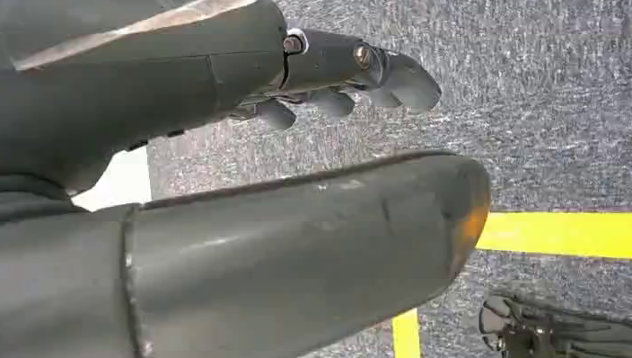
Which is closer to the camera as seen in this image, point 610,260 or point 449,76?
point 610,260

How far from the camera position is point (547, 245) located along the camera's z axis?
0.48m

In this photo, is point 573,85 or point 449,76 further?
point 449,76

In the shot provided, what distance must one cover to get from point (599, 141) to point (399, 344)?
0.45 m

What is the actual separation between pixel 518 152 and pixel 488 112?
0.224 ft

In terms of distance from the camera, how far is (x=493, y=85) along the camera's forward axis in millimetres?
515

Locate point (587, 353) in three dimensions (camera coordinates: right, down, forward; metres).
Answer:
(0.335, 0.214, 0.442)

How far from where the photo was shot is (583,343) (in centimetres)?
44.5

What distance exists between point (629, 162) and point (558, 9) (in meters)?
0.20

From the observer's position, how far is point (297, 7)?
2.455 ft

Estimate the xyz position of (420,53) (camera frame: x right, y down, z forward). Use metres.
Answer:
(0.161, -0.192, 0.587)

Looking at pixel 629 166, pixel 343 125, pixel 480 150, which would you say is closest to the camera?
pixel 629 166

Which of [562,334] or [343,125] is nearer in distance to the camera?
[562,334]

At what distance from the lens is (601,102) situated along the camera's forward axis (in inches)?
16.90

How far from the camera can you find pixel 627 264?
0.42 m

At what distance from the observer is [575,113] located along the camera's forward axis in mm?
449

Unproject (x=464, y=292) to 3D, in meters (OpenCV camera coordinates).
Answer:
(0.228, 0.175, 0.570)

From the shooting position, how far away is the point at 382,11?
0.62 metres

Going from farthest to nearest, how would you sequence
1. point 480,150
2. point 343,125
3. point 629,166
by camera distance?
point 343,125 → point 480,150 → point 629,166

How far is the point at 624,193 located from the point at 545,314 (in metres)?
0.18

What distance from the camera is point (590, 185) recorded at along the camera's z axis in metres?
0.45

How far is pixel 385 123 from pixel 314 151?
0.566ft

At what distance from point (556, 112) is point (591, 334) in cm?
27.7
